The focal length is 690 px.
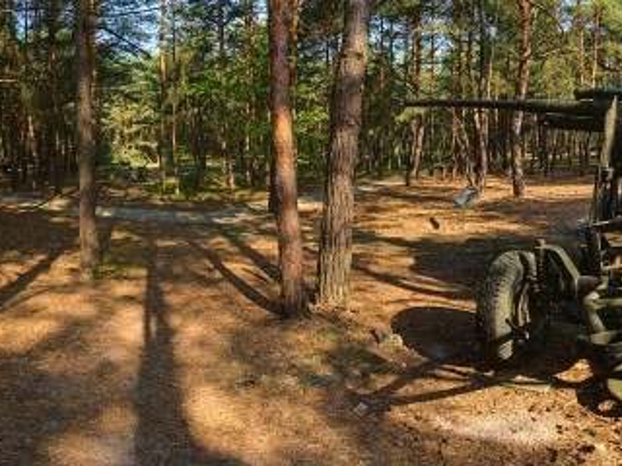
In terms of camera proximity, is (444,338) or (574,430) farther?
(444,338)

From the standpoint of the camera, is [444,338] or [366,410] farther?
[444,338]

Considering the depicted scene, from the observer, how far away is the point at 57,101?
28918 millimetres

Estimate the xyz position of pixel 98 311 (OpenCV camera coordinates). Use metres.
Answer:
(-2.79, 1.05, 9.75)

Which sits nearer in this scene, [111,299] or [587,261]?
[587,261]

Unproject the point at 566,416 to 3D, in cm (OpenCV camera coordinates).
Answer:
(233, 168, 607)

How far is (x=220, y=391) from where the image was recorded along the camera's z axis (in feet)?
23.8

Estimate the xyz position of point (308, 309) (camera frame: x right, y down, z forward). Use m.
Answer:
(-0.02, 0.99, 9.05)

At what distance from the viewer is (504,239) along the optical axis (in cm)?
1372

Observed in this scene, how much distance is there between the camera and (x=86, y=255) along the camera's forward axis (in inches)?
492

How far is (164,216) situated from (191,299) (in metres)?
14.0

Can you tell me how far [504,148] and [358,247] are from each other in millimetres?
37043

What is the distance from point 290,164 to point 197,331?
2.39 metres

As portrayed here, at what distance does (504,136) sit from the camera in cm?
5162

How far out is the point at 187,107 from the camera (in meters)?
41.5

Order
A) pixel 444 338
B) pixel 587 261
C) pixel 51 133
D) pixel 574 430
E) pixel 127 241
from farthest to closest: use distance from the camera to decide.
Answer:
1. pixel 51 133
2. pixel 127 241
3. pixel 444 338
4. pixel 587 261
5. pixel 574 430

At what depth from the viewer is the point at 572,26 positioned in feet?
80.0

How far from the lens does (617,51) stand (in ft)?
90.2

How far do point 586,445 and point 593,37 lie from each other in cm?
2516

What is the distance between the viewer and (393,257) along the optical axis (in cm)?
1342

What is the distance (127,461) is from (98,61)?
28842 millimetres

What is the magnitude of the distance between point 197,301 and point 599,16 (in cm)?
1936

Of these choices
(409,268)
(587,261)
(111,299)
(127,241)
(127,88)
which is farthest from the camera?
(127,88)
